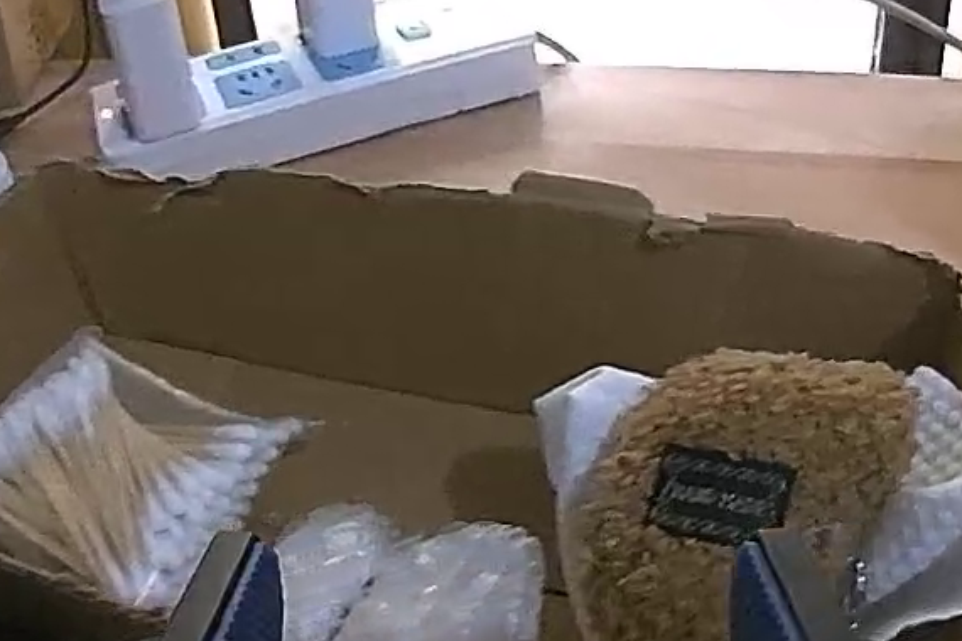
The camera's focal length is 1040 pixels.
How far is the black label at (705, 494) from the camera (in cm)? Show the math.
Physical size ≈ 2.5 cm
Edges: (653, 484), (787, 510)
Apparent size = sqrt((787 - 653)^2 + (510 - 484)^2) = 136 px
Distance = focal length * physical size / apparent size = 1040 * 2.5 / 136 = 19.1 cm
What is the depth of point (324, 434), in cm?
29.0
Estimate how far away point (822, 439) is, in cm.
18.0
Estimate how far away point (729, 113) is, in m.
0.428
